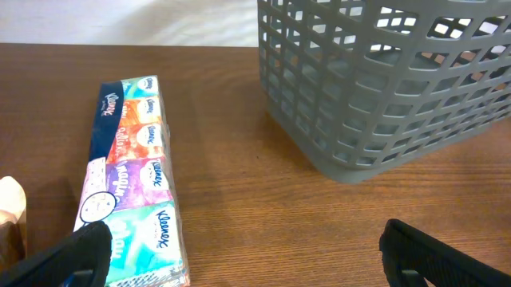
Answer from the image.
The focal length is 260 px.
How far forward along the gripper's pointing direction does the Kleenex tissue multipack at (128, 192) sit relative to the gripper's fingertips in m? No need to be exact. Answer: 0.10 m
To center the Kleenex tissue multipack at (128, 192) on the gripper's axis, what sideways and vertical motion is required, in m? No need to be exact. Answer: 0.10 m left, then 0.05 m down
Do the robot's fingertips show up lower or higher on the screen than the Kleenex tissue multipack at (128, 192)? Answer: lower
